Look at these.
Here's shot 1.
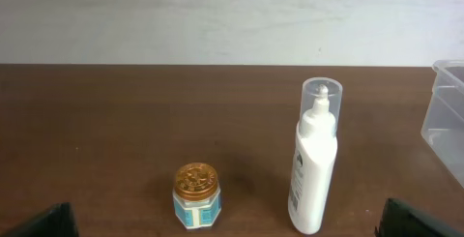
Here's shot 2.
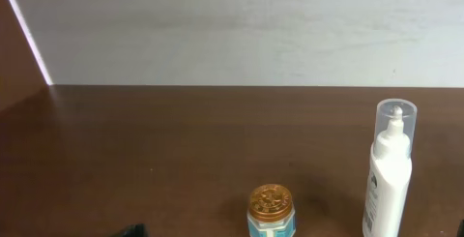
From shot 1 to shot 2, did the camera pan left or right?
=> left
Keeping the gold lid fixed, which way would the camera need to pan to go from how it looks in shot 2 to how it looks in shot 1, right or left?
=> right
